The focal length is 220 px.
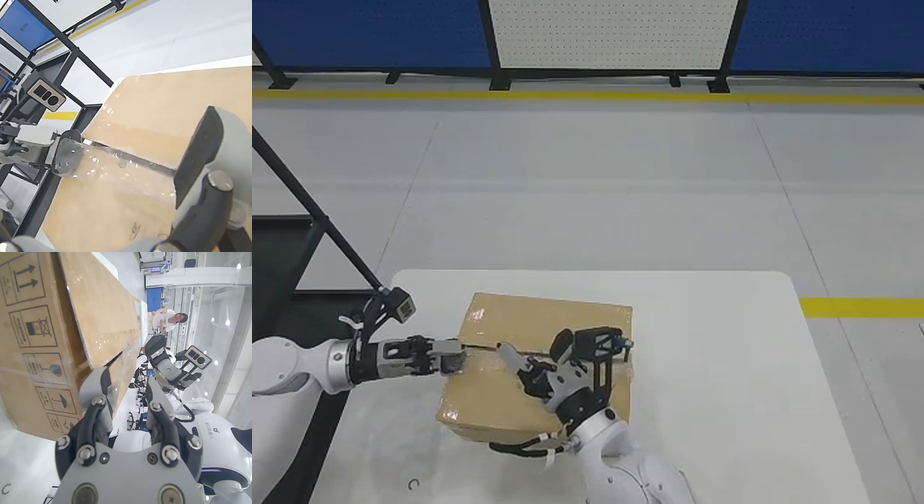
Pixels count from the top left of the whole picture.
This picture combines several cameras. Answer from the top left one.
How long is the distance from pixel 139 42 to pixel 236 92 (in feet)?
6.190

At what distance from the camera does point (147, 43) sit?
1.875 m

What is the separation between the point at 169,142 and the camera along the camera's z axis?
224 millimetres

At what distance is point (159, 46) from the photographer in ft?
5.726

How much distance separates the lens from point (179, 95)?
24.6 cm

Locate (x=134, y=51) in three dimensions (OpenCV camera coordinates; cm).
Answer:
(6.3, -62.3, 193.8)

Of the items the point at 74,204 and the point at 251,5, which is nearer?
the point at 74,204

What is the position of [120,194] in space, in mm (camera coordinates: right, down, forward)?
(-7, 71, 227)

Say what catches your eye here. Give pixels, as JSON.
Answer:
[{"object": "clear tape", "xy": [109, 163]}]

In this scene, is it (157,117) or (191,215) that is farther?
(157,117)

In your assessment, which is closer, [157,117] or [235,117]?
[235,117]

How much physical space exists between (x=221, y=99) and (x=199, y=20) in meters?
1.630

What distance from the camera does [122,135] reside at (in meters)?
0.269

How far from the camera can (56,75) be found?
0.702 m

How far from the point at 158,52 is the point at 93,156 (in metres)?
1.575

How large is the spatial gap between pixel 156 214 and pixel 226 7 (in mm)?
1700

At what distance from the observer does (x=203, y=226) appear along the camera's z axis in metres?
0.072

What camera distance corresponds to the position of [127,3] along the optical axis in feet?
8.739
